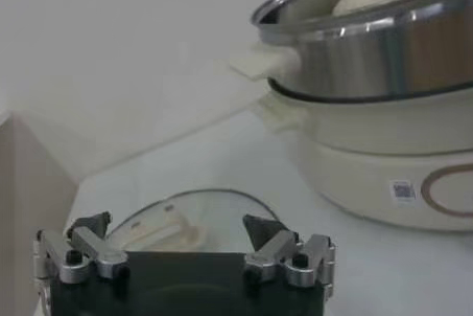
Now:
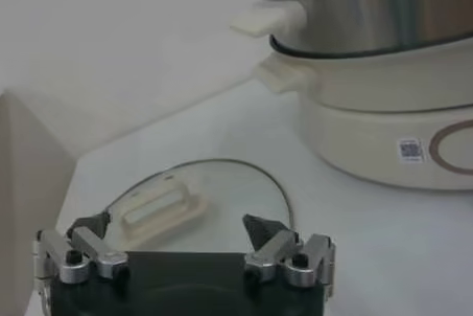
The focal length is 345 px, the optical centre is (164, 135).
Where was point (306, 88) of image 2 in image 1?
[303, 127]
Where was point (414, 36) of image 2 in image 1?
[403, 86]
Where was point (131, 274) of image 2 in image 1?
on the gripper
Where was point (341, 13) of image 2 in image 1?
[335, 61]
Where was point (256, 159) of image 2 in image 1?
[255, 190]
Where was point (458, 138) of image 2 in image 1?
[449, 182]
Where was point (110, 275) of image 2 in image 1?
on the gripper
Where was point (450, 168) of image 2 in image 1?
[442, 210]
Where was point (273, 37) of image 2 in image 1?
[270, 78]
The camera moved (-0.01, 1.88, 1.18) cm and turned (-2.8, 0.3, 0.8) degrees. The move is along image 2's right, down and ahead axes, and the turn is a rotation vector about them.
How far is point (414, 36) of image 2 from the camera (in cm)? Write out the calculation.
Same point in image 1: (403, 86)
Lens distortion: small
Without the rotation = (403, 86) rotated by (2.8, -0.3, -0.8) degrees = (402, 66)
Disparity in y = 66 − 36 = 30 px
Pixels from centre = 66 − 135 = -69 px
Depth = (focal length × move down − pixels from centre × move ahead) ÷ disparity = (345 × 1.88 − (-69) × 1.18) ÷ 30 = (648.6 − (-81.42)) ÷ 30 = 730.02 ÷ 30 = 24.3 cm
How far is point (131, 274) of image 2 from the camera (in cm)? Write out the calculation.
Same point in image 1: it moves with the camera, so can't triangulate
Depth by eye ≈ 14.4 cm
